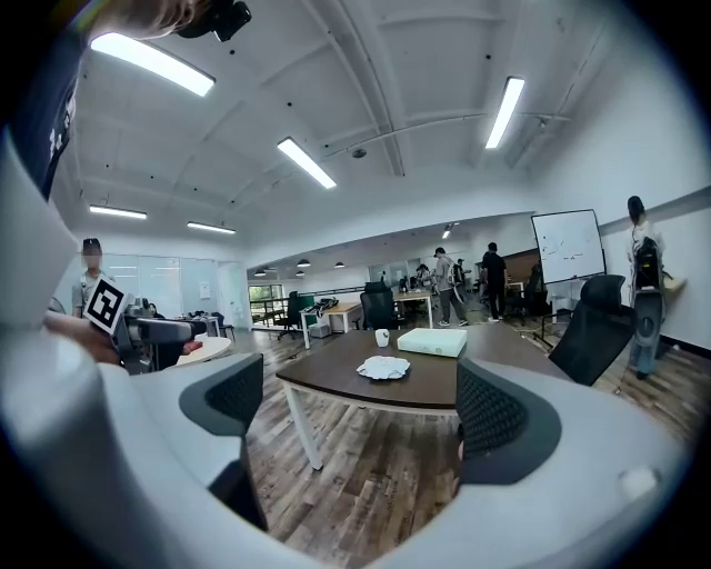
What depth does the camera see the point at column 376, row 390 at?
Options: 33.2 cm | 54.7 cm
54.7 cm
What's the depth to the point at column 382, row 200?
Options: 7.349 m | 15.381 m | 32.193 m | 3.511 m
3.511 m
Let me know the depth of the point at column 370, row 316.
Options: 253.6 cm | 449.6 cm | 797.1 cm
253.6 cm
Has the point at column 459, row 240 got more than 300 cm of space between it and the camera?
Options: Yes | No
Yes
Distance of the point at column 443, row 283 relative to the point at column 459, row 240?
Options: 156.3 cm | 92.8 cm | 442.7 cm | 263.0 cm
263.0 cm
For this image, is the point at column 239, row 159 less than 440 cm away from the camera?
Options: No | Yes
Yes
